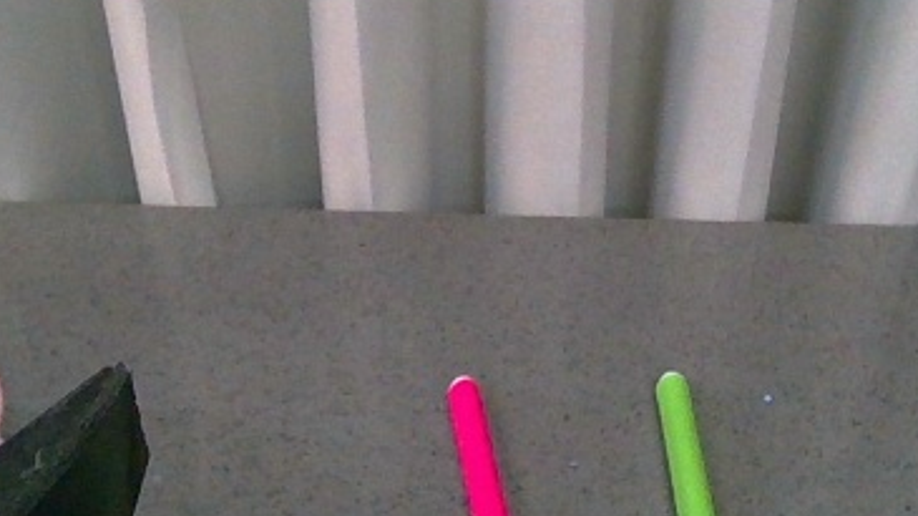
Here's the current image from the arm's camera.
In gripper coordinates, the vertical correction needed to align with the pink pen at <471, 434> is 10 in down.
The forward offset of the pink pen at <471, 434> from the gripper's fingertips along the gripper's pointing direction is 10 in.
